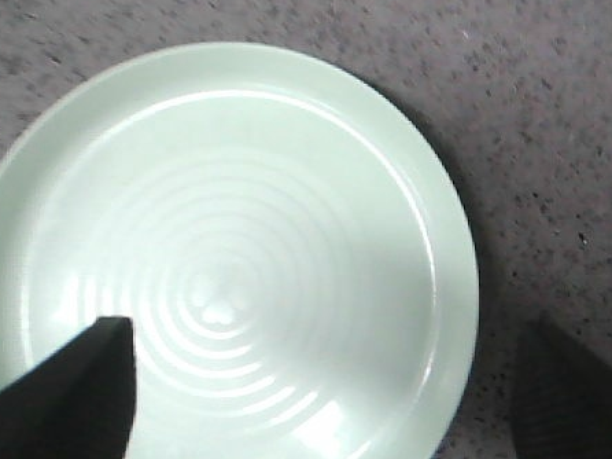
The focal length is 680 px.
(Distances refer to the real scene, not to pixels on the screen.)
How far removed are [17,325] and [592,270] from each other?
0.21m

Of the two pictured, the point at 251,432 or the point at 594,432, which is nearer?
the point at 594,432

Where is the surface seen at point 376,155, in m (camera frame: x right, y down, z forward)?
(0.027, -0.028, 0.255)

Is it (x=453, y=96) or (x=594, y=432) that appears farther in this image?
(x=453, y=96)

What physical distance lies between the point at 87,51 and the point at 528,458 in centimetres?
23.3

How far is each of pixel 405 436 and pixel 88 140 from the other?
161 millimetres

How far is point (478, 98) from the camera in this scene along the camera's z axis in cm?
25.5

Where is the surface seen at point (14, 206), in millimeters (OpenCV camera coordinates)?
(-113, -9, 267)

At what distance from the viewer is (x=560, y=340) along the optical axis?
0.11 m

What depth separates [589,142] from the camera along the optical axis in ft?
0.82

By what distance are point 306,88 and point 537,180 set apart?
94mm

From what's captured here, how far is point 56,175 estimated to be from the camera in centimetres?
26.4

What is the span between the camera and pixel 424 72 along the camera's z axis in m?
0.26

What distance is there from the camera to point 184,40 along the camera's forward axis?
27.2 centimetres

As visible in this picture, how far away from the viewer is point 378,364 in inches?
9.74

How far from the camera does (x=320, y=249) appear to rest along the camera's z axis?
0.834 feet

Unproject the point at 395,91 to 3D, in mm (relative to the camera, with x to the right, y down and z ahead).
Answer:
(35, -54, 259)

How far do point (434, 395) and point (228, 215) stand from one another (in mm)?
100

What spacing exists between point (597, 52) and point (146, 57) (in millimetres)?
171

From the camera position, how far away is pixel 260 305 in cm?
25.4
